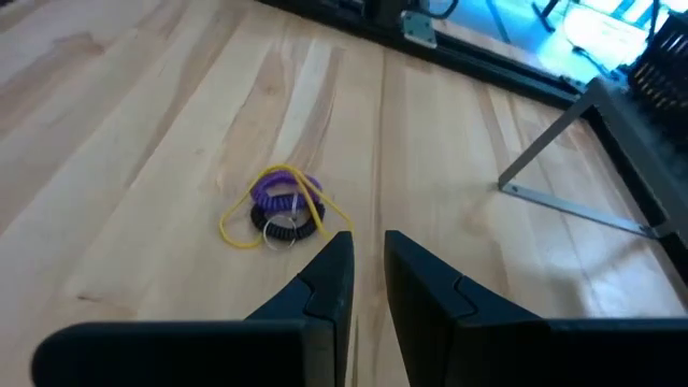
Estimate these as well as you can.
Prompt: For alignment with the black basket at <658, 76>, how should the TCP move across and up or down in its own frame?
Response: Right by 217 mm, up by 46 mm

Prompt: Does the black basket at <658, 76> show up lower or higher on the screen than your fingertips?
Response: Higher

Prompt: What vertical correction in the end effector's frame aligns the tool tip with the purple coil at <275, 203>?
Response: Down by 39 mm

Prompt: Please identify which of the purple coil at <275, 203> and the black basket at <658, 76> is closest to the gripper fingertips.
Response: The purple coil

